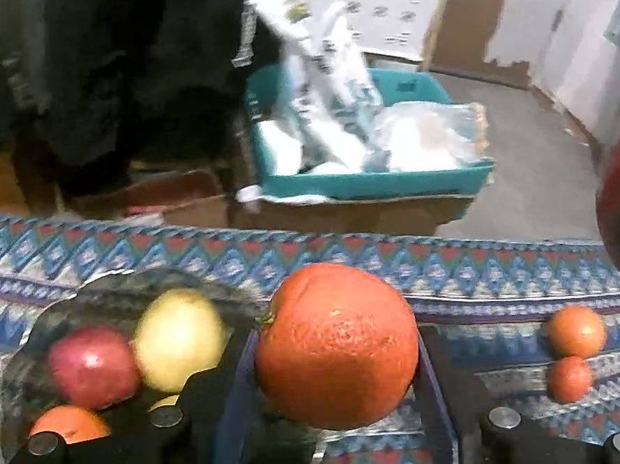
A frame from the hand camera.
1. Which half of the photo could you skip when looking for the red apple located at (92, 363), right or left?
Right
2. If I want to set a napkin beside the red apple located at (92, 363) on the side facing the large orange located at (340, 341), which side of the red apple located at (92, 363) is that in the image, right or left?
Right
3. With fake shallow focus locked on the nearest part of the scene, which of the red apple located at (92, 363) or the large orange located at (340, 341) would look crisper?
The large orange
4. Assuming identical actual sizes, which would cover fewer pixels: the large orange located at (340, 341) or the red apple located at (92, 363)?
The red apple
